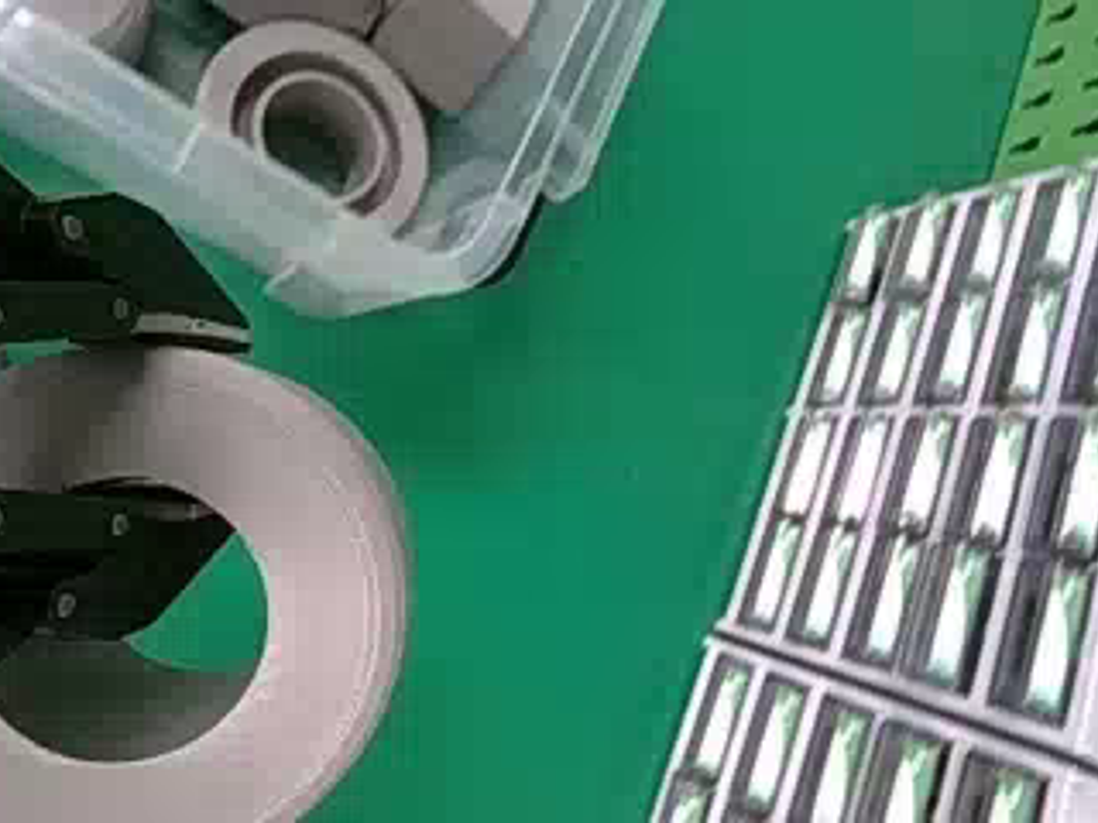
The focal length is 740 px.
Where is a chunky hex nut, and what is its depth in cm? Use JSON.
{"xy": [444, 39], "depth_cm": 32.5}
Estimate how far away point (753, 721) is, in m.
0.441
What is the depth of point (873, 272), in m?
0.521
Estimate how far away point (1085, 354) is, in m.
0.386
